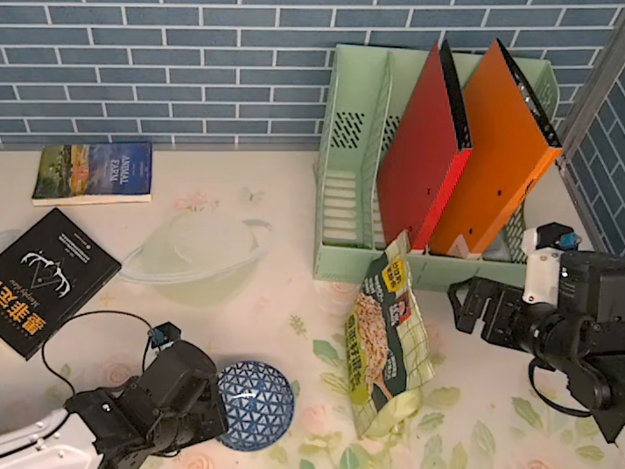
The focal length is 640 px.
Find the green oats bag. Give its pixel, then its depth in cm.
(389, 367), 81.0 cm
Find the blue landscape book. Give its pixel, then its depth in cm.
(69, 173), 117.9 cm
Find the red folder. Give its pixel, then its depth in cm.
(429, 171), 83.9 cm
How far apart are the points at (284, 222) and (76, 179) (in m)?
0.39
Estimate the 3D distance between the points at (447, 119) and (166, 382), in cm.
49.1
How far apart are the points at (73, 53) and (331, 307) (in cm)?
60.7
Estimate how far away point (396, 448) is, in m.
0.87
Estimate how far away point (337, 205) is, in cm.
114.9
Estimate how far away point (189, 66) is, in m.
1.12
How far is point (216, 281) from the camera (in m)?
1.05
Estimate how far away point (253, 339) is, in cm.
96.8
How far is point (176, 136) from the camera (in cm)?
125.5
